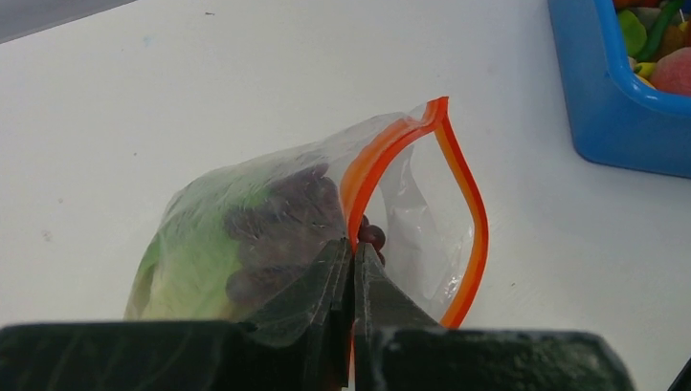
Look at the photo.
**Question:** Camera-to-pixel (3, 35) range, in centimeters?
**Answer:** About 49.6 cm

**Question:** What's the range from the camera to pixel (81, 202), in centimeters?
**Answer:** About 39.2 cm

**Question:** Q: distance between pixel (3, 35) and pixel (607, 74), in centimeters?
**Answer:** About 65.1 cm

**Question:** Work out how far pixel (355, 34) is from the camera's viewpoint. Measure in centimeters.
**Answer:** About 53.8 cm

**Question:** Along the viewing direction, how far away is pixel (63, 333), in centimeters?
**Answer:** About 3.5 cm

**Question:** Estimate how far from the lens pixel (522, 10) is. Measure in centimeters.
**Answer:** About 59.5 cm

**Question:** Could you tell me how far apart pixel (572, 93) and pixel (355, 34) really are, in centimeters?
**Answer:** About 27.5 cm

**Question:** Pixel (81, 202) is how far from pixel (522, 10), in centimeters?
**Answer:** About 60.7 cm

